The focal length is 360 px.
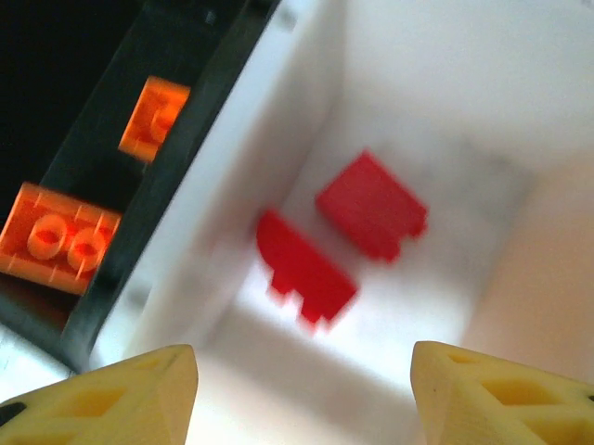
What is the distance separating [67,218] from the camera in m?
0.153

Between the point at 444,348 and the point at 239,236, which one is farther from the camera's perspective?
the point at 239,236

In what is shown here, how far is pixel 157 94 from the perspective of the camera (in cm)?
16.4

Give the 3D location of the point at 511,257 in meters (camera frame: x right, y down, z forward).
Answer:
(0.085, 0.014, 0.144)

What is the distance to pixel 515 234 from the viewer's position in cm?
15.0

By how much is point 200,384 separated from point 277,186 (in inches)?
3.86

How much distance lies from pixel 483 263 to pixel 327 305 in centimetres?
7.6

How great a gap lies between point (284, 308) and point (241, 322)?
0.068 feet

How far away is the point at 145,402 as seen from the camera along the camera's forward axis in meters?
0.065

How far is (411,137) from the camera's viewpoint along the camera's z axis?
171mm

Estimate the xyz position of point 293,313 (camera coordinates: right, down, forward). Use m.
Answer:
(-0.003, 0.042, 0.165)

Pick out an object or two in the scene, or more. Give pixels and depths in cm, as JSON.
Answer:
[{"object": "white bin", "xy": [445, 83], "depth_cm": 13.4}]

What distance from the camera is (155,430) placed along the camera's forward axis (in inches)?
2.75

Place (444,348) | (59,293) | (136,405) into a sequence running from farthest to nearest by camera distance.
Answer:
(59,293)
(444,348)
(136,405)

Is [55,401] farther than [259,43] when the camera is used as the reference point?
No

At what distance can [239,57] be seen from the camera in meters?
0.102

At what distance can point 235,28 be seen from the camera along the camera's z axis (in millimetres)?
104

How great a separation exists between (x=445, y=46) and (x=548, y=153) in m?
0.064
